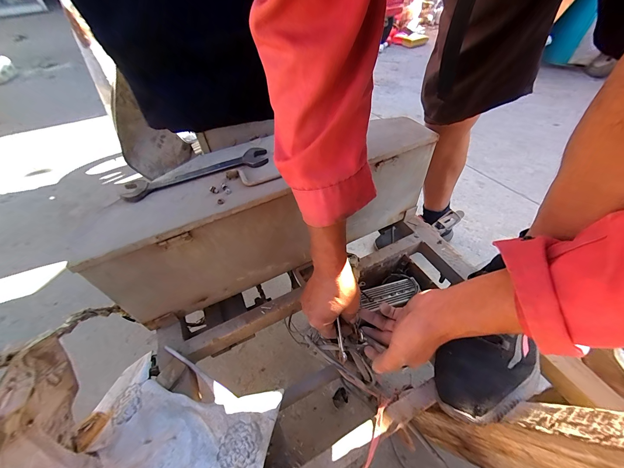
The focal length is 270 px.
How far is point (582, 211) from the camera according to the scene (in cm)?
23.9

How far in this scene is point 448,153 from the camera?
25.90 inches

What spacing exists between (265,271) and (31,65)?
1068 mm

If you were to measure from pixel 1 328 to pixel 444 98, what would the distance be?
116.1 centimetres

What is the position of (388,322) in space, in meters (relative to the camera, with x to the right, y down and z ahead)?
(0.115, 0.134, 0.402)

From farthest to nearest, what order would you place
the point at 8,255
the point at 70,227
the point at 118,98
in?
the point at 70,227, the point at 8,255, the point at 118,98

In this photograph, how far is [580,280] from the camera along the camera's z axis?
0.209 m

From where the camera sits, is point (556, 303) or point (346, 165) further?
point (346, 165)

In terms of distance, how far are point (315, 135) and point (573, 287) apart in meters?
0.266

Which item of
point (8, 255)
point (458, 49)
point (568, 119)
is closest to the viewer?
point (458, 49)

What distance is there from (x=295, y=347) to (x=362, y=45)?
66.9 cm

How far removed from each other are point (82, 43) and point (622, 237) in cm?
91.2

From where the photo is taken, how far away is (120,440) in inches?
13.51

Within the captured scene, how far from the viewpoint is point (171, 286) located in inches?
15.78

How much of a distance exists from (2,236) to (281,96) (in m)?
0.978

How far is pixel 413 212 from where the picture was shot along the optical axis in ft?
1.878

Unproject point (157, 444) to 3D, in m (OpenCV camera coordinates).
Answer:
(-0.193, 0.265, 0.336)

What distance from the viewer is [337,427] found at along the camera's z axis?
60.3cm

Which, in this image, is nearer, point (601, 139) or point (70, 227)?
point (601, 139)

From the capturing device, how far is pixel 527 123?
4.693 ft

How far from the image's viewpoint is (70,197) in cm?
91.4

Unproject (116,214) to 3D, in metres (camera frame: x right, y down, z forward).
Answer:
(-0.730, -0.074, 1.000)
